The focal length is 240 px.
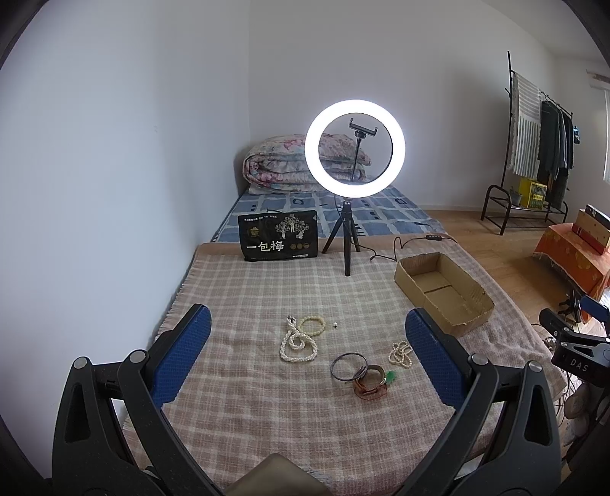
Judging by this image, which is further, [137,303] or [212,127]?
[212,127]

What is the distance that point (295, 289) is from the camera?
602 millimetres

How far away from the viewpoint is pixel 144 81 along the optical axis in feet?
1.151

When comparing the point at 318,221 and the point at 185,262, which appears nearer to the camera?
the point at 185,262

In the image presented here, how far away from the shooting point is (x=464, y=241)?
1.460 meters

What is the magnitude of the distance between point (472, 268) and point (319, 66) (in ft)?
5.383

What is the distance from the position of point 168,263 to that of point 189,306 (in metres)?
0.135

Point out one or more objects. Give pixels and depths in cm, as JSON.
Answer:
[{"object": "pink checked blanket", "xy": [236, 301], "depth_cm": 55.4}]

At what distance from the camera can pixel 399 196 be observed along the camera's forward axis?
134.8cm

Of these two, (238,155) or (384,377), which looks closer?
(384,377)

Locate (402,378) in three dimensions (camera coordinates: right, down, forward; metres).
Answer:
(0.180, 0.257, 0.360)

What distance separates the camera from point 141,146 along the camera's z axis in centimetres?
40.6

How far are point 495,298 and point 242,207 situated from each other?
3.819ft

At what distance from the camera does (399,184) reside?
1878 mm

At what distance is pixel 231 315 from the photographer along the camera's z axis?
0.513 m

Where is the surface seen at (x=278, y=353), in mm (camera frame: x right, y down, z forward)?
(-54, 223, 428)

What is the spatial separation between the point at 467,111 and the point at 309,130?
199.4 cm

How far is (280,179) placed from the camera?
131.1 centimetres
